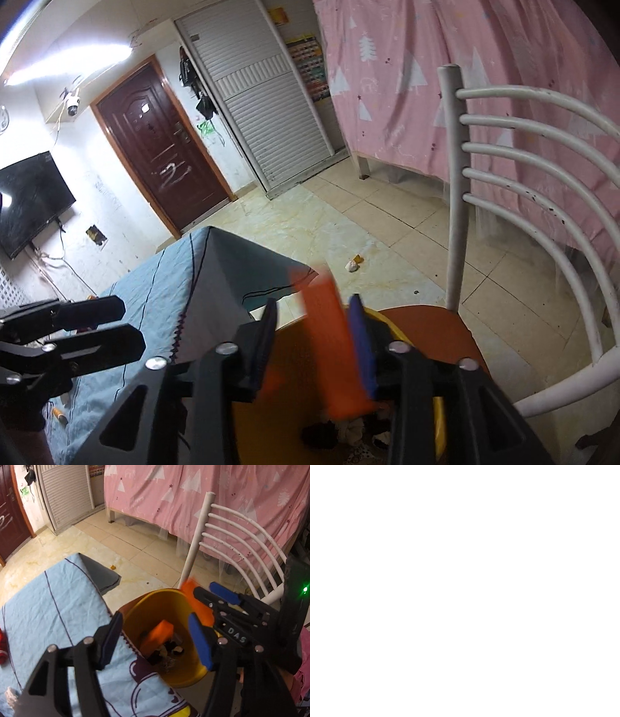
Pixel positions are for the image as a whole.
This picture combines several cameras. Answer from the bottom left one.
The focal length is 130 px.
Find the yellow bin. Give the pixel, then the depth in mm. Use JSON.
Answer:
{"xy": [164, 602], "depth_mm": 373}

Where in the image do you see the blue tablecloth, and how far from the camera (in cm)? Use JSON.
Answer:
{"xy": [45, 602], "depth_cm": 17.9}

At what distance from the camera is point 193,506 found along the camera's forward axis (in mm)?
903

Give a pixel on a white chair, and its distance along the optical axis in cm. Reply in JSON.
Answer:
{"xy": [229, 534], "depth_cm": 32.2}

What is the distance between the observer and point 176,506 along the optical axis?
980mm

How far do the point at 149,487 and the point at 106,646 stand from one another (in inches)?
53.29

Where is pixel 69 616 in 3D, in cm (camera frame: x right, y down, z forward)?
(-13.4, 4.1, 17.4)

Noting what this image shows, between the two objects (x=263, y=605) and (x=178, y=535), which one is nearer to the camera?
(x=263, y=605)

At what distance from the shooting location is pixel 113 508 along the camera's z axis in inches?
54.18

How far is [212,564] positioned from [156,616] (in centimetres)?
104.0

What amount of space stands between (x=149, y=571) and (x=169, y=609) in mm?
837

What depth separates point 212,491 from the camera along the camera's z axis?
0.725m

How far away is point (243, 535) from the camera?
2.698 feet

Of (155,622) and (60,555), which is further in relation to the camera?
(60,555)

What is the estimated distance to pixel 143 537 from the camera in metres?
1.463

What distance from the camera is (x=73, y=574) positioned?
214 mm

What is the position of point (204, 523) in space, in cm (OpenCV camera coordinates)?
(15.5, -21.1, 36.1)

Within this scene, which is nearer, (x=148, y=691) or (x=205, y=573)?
(x=148, y=691)

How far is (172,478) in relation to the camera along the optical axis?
83.3cm

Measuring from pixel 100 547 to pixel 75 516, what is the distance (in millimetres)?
942
